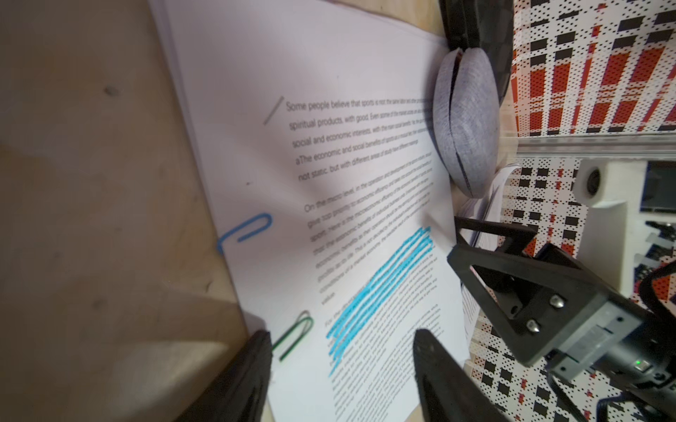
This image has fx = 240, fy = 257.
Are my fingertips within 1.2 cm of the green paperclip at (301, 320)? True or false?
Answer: false
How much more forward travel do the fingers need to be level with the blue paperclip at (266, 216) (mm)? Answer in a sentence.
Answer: Looking down the gripper's axis, the fingertips are behind the blue paperclip at (266, 216) by 19 mm.
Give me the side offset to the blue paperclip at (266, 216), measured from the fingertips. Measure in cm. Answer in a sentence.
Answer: Compared with the fingertips, the blue paperclip at (266, 216) sits off to the side by 2.9 cm to the left.
